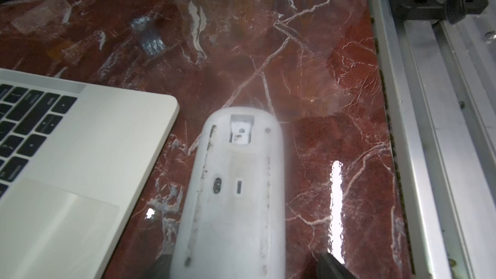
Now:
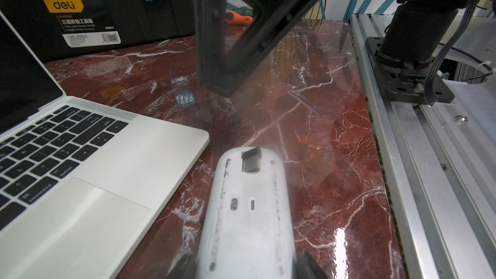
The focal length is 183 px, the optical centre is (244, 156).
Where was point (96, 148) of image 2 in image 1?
[44, 137]
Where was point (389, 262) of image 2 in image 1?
[391, 231]
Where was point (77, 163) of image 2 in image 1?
[26, 160]
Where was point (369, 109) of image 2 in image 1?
[376, 36]
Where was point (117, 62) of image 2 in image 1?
[48, 7]
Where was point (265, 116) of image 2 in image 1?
[246, 63]
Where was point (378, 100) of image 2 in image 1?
[388, 21]
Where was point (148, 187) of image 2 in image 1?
[114, 180]
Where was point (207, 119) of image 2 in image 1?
[175, 77]
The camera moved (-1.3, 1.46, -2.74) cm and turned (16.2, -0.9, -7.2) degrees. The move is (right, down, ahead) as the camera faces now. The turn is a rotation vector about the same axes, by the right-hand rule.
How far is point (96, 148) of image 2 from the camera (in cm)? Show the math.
Match in image 1: (44, 137)
Lens distortion: small
Corrected for the turn = (44, 137) rotated by (-16.2, 0.9, 7.2) degrees = (52, 164)
Shift in x = 52 - 96 = -44 px
Pixels from centre = 52 - 244 = -192 px
Depth = (focal length * move right - pixels from centre * move ahead) / shift = (183 * (-1.3) - (-192) * (-2.74)) / (-44) = (-237.9 - 526.08) / (-44) = -763.98 / (-44) = 17.4 cm
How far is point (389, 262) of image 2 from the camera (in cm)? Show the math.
Match in image 1: (391, 231)
Lens distortion: small, but non-square pixels can throw off triangulation
Depth ~ 11.2 cm
